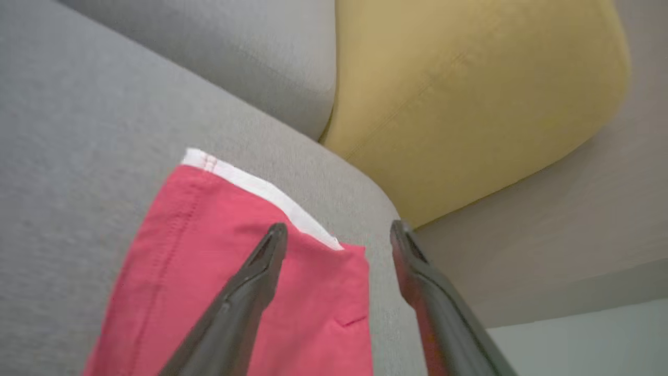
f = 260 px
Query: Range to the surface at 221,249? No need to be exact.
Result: 14 centimeters
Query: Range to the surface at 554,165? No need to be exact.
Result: 43 centimeters
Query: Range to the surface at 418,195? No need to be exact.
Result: 50 centimeters
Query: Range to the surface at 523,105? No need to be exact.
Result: 34 centimeters
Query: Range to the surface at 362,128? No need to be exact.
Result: 42 centimeters
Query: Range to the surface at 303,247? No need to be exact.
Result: 16 centimeters
